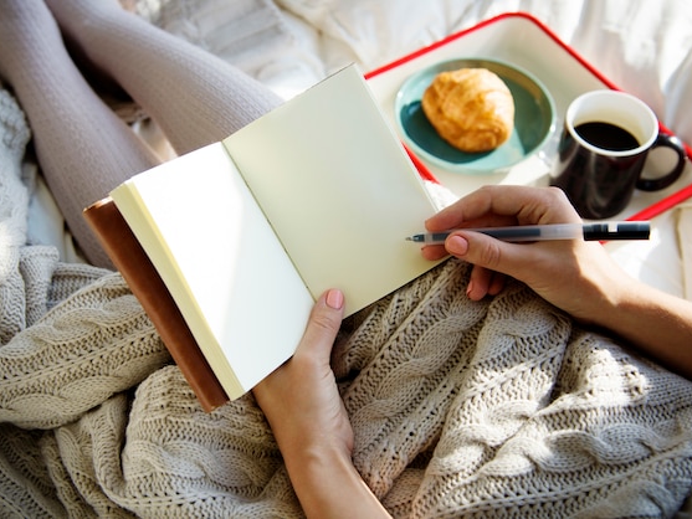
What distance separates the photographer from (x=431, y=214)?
55 centimetres

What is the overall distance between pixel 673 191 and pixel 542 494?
1.73 feet

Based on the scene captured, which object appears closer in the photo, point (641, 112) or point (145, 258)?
point (145, 258)

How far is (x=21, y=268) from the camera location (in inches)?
25.3

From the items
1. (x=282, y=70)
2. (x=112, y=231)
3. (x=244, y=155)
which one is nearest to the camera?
(x=112, y=231)

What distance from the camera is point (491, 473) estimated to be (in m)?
0.46

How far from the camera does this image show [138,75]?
0.82 m

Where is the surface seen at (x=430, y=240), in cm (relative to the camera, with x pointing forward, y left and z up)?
(53, -7, 2)

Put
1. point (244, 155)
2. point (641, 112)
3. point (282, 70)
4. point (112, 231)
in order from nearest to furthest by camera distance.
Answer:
point (112, 231)
point (244, 155)
point (641, 112)
point (282, 70)

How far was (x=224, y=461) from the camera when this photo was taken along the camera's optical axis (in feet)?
1.73

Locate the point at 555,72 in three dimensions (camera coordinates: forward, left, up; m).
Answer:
(0.93, -0.32, 0.29)

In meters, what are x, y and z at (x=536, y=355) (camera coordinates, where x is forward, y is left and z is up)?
(0.53, -0.16, -0.08)

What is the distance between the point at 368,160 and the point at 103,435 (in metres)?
0.34

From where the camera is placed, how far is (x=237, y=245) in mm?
488

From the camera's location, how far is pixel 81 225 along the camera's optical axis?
73 centimetres

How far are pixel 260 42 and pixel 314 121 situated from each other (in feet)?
1.63

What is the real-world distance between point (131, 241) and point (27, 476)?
0.30 metres

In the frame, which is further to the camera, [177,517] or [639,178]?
[639,178]

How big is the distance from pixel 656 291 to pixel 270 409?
36cm

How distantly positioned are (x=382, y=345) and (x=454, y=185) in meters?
0.35

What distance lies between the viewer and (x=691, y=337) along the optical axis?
530 millimetres

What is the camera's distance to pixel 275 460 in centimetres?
57

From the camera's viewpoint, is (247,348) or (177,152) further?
(177,152)
